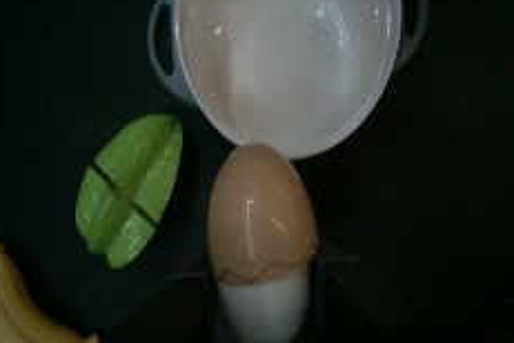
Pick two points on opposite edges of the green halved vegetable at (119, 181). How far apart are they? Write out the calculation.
True size ≈ 5.1 cm
Edge pixels: (88, 167), (169, 204)
Size in the image = sqrt((169 - 88)^2 + (204 - 167)^2) = 89 px
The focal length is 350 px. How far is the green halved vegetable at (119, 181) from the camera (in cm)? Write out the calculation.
Depth = focal length * true size / size in the image = 350 * 5.1 / 89 = 20.1 cm
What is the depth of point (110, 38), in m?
0.24
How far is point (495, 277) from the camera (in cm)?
22.2
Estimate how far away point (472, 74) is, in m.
0.23
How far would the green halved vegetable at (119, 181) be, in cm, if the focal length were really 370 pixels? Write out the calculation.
Depth = focal length * true size / size in the image = 370 * 5.1 / 89 = 21.2 cm
